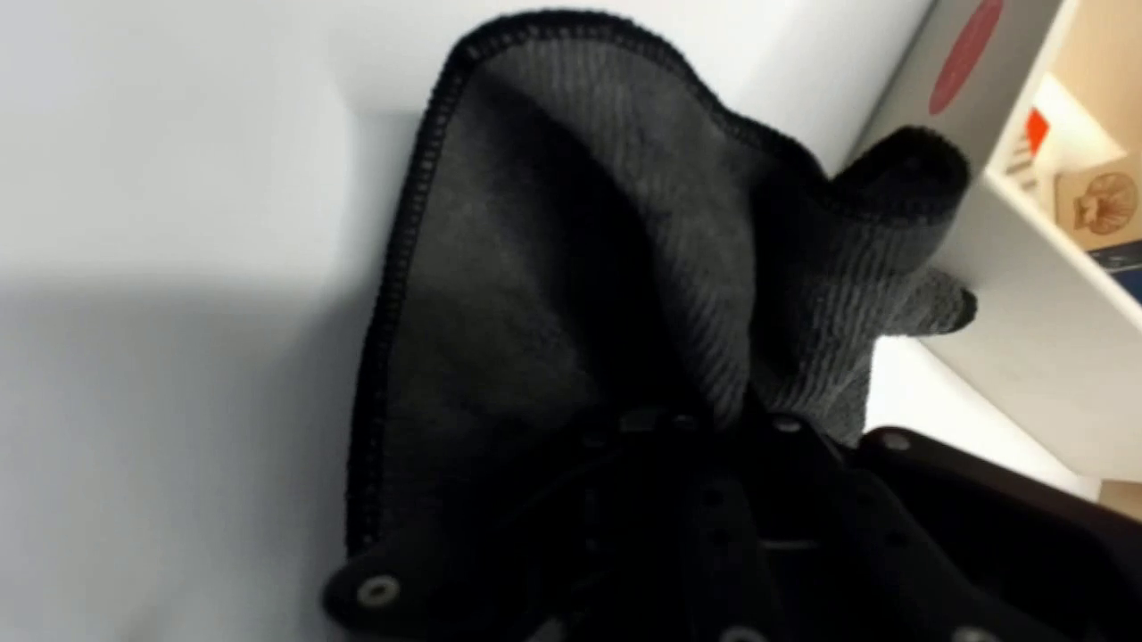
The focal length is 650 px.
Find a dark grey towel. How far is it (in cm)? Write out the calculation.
Location: (640, 261)
Endpoints: (379, 297), (964, 164)
Size in the image = sqrt((964 - 379)**2 + (297 - 164)**2) = 600 px
Actual size ~ 11.5 cm
Distance = focal length * actual size / size in the image = 650 * 11.5 / 600 = 12.5 cm
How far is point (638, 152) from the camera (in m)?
0.12
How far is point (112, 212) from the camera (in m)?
0.14
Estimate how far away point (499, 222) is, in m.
0.13
